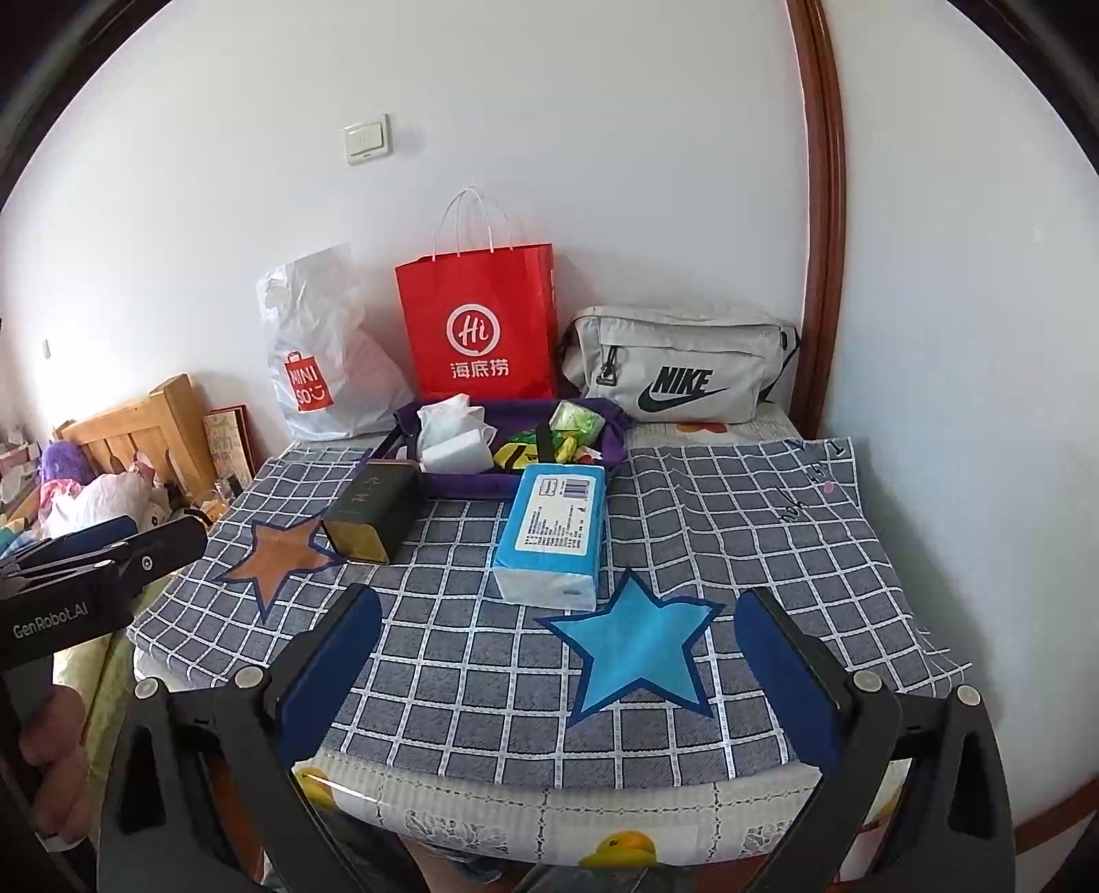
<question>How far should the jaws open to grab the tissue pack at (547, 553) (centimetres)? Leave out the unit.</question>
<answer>9</answer>
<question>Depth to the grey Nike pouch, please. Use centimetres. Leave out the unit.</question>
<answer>61</answer>
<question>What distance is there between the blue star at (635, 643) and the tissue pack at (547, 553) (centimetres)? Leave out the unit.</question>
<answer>11</answer>
